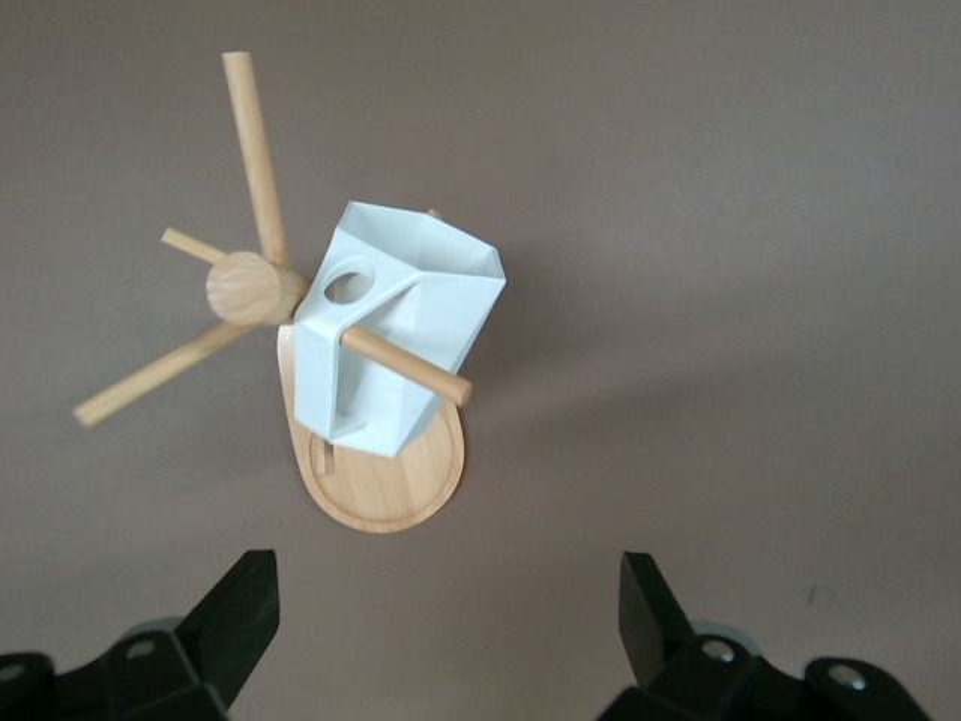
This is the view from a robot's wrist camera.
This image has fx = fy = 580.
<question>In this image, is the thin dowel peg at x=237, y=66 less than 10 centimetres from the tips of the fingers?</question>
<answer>nope</answer>
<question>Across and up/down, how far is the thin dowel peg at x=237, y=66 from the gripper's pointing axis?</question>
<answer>left 8.3 centimetres; up 17.0 centimetres</answer>
